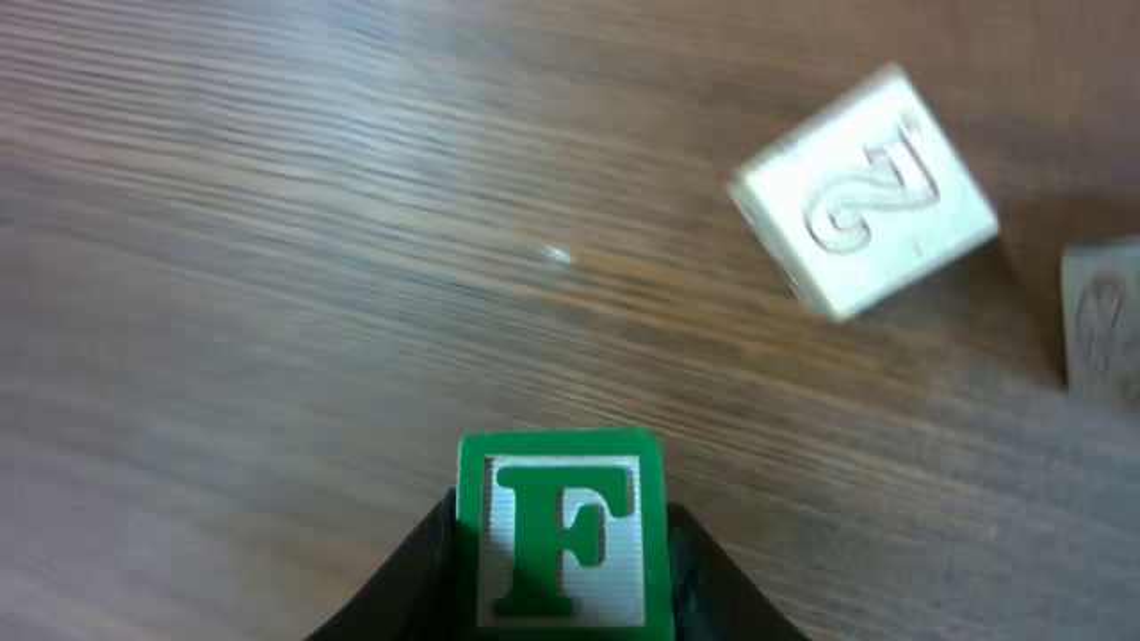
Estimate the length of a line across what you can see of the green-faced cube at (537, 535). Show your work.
True span: about 3.0 cm
Endpoints: (460, 535), (667, 535)
Apparent span = 667 - 460 = 207 px
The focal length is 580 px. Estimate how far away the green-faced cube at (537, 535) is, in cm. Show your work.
Depth = focal length * true span / apparent span = 580 * 3.0 / 207 = 8.4 cm
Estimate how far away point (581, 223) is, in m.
0.134
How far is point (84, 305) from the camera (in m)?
0.167
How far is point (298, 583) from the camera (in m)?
0.165
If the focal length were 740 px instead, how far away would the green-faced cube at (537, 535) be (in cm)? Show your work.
Depth = focal length * true span / apparent span = 740 * 3.0 / 207 = 10.7 cm
